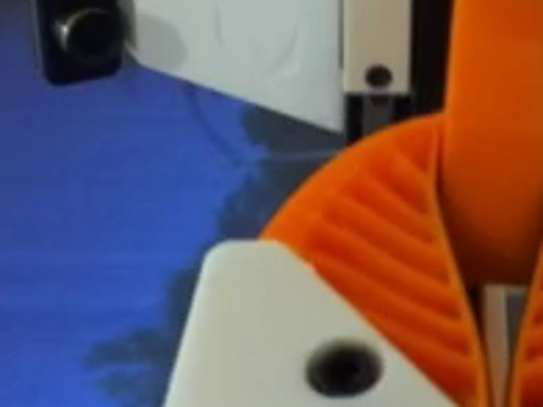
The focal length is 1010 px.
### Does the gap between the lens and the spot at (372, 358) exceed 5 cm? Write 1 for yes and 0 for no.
1

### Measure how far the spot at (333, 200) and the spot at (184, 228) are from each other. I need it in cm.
298 cm

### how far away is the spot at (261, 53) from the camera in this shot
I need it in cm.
36 cm

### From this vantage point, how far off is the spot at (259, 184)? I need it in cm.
318 cm

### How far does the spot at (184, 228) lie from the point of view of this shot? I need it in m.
3.11 m

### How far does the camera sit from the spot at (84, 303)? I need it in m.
3.01 m

